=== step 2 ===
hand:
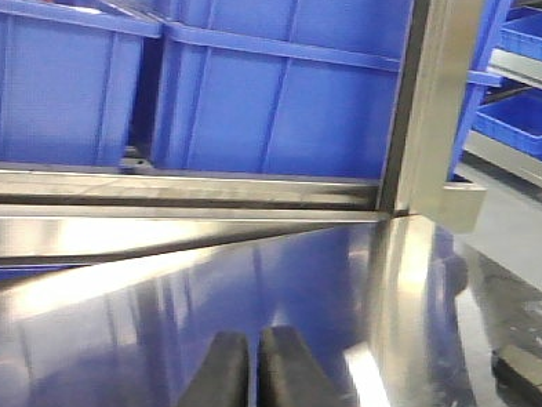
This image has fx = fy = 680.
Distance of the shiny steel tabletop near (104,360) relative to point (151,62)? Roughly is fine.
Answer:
397 millimeters
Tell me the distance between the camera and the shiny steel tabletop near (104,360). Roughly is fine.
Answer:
Estimated at 508 millimeters.
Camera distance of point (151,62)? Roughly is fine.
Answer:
Close to 788 millimeters.
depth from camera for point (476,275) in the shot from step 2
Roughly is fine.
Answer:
Maybe 696 millimeters.
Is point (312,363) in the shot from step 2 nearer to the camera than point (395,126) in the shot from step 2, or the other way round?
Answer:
Point (312,363) in the shot from step 2, I think.
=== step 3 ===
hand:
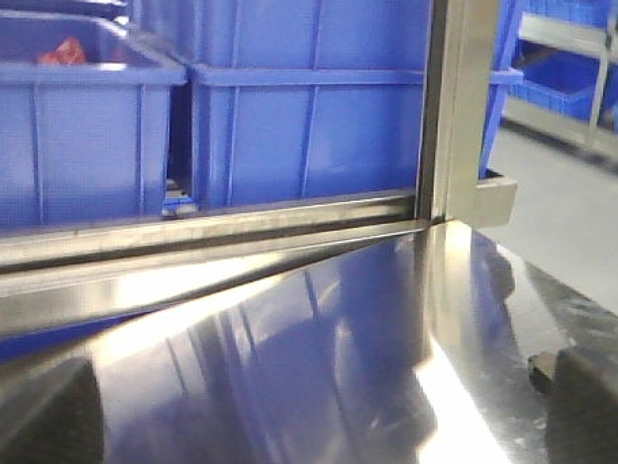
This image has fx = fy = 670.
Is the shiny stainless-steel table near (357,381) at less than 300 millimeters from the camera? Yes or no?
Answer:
No.
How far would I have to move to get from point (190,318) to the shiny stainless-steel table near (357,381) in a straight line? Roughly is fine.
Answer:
189 millimeters or so.
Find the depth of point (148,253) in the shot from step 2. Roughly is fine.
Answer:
694 millimeters, roughly.
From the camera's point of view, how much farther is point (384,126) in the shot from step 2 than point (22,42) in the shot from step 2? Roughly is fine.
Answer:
Something like 237 millimeters.
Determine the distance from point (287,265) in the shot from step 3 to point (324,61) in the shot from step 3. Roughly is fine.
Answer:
approx 242 millimeters
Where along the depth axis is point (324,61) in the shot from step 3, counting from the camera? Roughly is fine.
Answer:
Depth: 784 millimeters.
